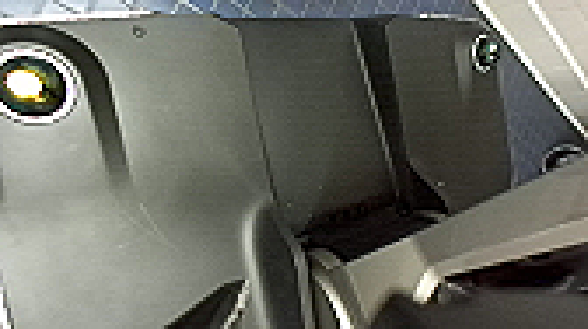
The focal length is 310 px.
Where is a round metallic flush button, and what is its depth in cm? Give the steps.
Pixel: (36, 82)
Edges: (38, 50), (38, 120)
Apparent size = 120 - 50 = 70 px
Actual size: about 5.1 cm
Distance from the camera = focal length * actual size / apparent size = 310 * 5.1 / 70 = 22.6 cm
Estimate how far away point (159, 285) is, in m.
0.274
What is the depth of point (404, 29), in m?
0.400
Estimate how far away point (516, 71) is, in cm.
102.1
